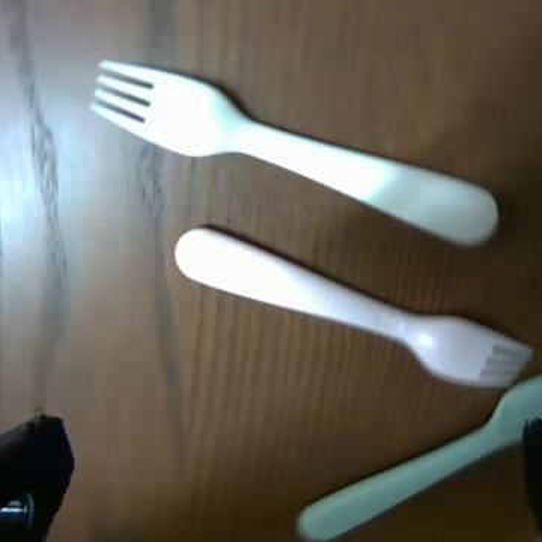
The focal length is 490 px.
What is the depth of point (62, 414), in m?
0.226
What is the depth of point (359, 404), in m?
0.226
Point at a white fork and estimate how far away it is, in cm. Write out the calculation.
Position in the image: (164, 106)
Endpoints: (98, 86), (495, 219)
Size in the image = sqrt((495 - 98)**2 + (219 - 86)**2) = 419 px
True size ~ 16.1 cm
Depth = focal length * true size / size in the image = 490 * 16.1 / 419 = 18.8 cm
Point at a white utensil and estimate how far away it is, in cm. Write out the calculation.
Position in the image: (465, 354)
Endpoints: (174, 250), (518, 372)
Size in the image = sqrt((518 - 174)**2 + (372 - 250)**2) = 365 px
True size ~ 16.1 cm
Depth = focal length * true size / size in the image = 490 * 16.1 / 365 = 21.6 cm
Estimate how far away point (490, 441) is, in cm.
23.0
